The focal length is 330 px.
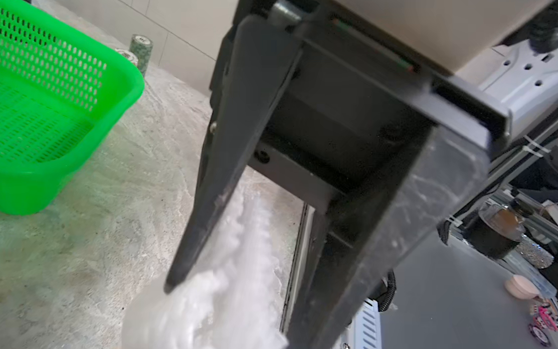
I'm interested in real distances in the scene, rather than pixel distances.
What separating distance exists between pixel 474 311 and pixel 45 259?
0.649m

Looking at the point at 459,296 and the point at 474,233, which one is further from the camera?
the point at 474,233

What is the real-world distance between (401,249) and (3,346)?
0.299m

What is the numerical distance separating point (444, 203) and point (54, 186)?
13.11 inches

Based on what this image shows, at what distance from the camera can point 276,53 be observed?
104 millimetres

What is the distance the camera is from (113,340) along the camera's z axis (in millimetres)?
272

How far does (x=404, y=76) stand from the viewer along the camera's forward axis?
0.372 ft

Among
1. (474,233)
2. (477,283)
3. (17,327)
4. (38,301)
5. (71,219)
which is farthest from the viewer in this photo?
(474,233)

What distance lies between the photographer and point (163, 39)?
730 mm

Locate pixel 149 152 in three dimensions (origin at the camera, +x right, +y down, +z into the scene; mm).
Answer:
(-195, -30, 474)

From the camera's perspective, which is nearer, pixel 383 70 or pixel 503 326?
pixel 383 70

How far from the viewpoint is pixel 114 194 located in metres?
0.385

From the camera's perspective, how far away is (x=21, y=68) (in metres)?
0.415

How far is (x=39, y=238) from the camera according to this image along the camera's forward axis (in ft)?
0.970

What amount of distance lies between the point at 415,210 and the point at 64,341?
0.292 meters

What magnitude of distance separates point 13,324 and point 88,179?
0.595 feet

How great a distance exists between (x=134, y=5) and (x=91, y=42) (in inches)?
13.76

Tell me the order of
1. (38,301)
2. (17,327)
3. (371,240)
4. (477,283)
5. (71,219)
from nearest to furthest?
(371,240), (17,327), (38,301), (71,219), (477,283)

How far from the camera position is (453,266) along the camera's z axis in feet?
2.269

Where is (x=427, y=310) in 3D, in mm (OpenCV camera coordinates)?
(216, 195, 548)

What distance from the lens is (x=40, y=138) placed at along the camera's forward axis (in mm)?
374

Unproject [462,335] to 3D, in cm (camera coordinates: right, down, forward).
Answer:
(26.7, 22.9, 55.2)

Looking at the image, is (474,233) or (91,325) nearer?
(91,325)
